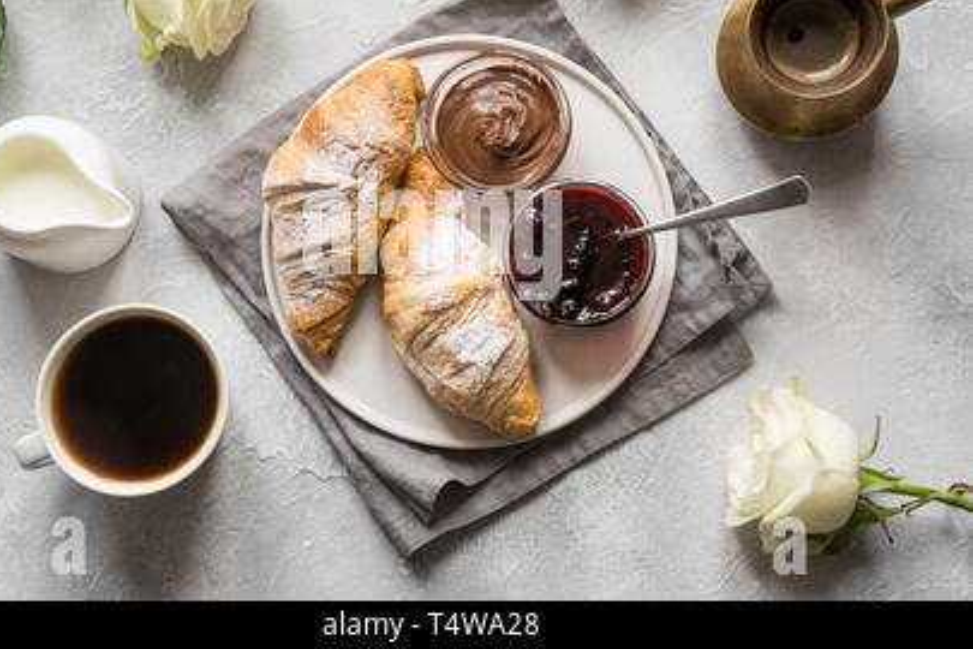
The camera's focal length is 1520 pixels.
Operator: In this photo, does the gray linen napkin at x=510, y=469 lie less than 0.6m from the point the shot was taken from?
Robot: No
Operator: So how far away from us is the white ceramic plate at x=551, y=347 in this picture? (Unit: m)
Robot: About 0.786m from the camera.
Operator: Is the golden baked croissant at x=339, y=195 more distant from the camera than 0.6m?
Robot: Yes
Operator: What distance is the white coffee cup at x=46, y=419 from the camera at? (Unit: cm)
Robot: It's about 74.6cm away.
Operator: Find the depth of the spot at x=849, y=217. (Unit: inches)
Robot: It's about 31.9in away.
